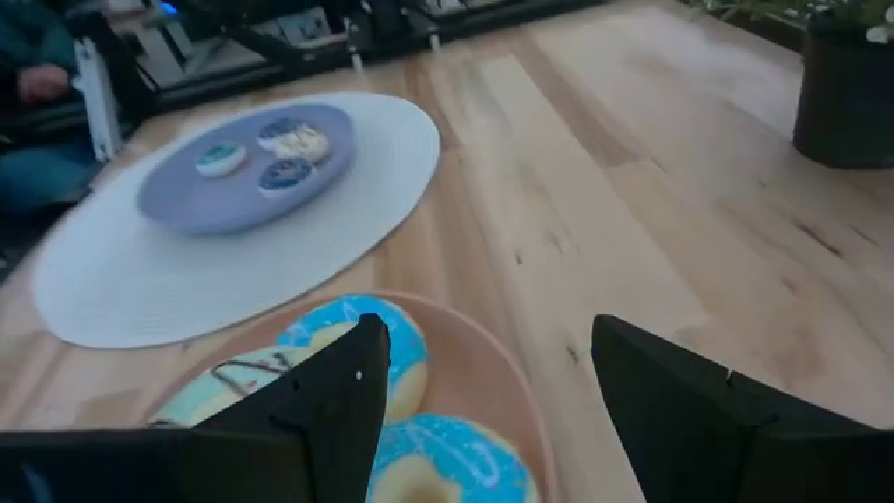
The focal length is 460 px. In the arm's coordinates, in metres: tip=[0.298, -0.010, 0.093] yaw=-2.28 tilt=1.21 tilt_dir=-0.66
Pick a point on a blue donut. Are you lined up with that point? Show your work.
Blue donut: pixel (444, 460)
Where the gripper would land if it went straight down: (509, 462)
Error right in the image ≈ -0.023 m
Error up in the image ≈ 0.002 m
Image right, in the arm's axes = (cos(yaw), sin(yaw)) = (cos(-2.28), sin(-2.28)) = (-0.651, -0.759)
Image up, in the arm's axes = (-sin(yaw), cos(yaw)) = (0.759, -0.651)
Move = error right * image right + error up * image up = -0.023 * (-0.651, -0.759) + 0.002 * (0.759, -0.651) = (0.016, 0.016) m
Target = tip + move = (0.298, -0.010) + (0.016, 0.016) = (0.314, 0.006) m
Length of the move = sqrt(0.016^2 + 0.016^2) = 0.023 m
Lined up (within 0.02 m)? 0.023 >= 0.02, so no
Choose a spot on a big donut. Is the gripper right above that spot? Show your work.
Big donut: pixel (330, 320)
Where the gripper would land if it went straight down: (509, 462)
Error right in the image ≈ -0.081 m
Error up in the image ≈ 0.077 m
Image right, in the arm's axes = (cos(yaw), sin(yaw)) = (cos(-2.28), sin(-2.28)) = (-0.651, -0.759)
Image up, in the arm's axes = (-sin(yaw), cos(yaw)) = (0.759, -0.651)
Move = error right * image right + error up * image up = -0.081 * (-0.651, -0.759) + 0.077 * (0.759, -0.651) = (0.111, 0.011) m
Target = tip + move = (0.298, -0.010) + (0.111, 0.011) = (0.409, 0.001) m
Length of the move = sqrt(0.111^2 + 0.011^2) = 0.112 m
Lined up (within 0.02 m)? 0.112 >= 0.02, so no
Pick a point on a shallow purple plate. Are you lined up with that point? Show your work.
Shallow purple plate: pixel (200, 204)
Where the gripper would land if it went straight down: (509, 462)
Error right in the image ≈ -0.244 m
Error up in the image ≈ 0.253 m
Image right, in the arm's axes = (cos(yaw), sin(yaw)) = (cos(-2.28), sin(-2.28)) = (-0.651, -0.759)
Image up, in the arm's axes = (-sin(yaw), cos(yaw)) = (0.759, -0.651)
Move = error right * image right + error up * image up = -0.244 * (-0.651, -0.759) + 0.253 * (0.759, -0.651) = (0.351, 0.020) m
Target = tip + move = (0.298, -0.010) + (0.351, 0.020) = (0.649, 0.010) m
Length of the move = sqrt(0.351^2 + 0.020^2) = 0.352 m
Lined up (within 0.02 m)? 0.352 >= 0.02, so no
